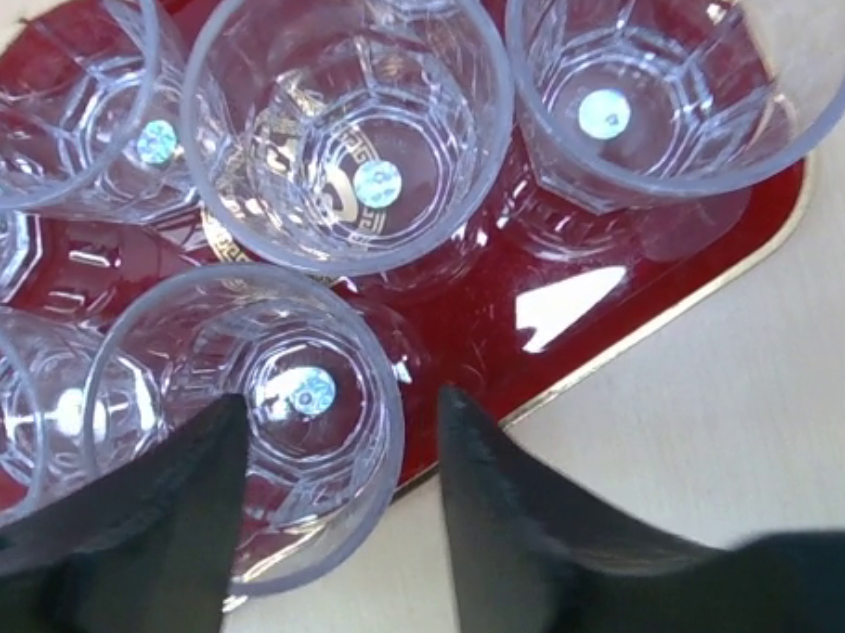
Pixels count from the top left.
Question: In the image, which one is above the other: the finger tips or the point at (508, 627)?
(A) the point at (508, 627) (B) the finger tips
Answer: (B)

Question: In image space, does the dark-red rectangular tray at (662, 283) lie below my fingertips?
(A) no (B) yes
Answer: (A)

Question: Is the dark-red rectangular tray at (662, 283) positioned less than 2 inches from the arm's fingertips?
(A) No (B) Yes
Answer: (A)

